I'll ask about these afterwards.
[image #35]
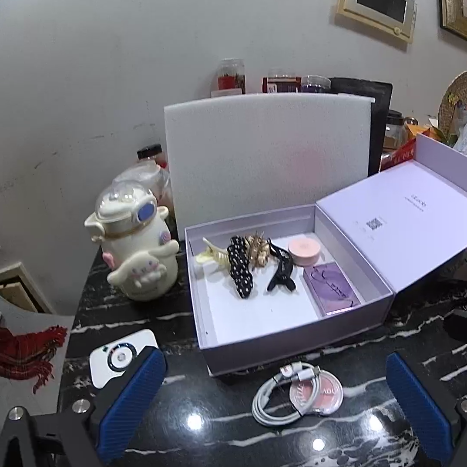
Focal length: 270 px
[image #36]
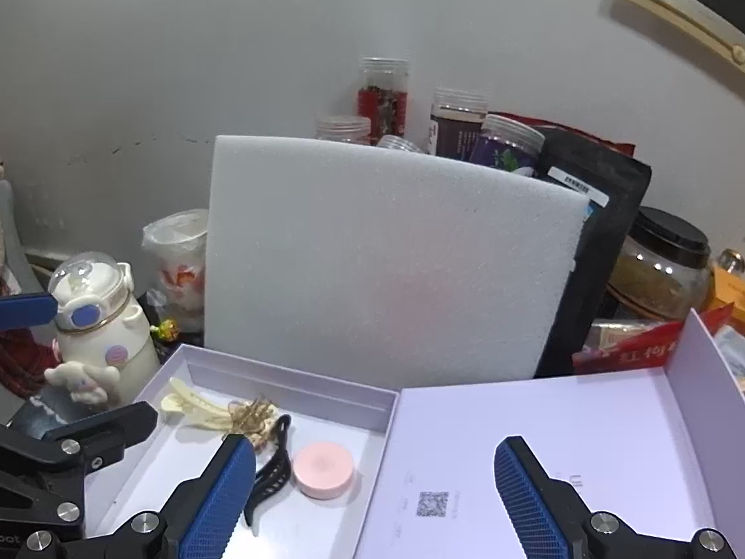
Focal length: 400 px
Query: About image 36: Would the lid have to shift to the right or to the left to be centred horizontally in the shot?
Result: left
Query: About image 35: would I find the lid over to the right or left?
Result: left
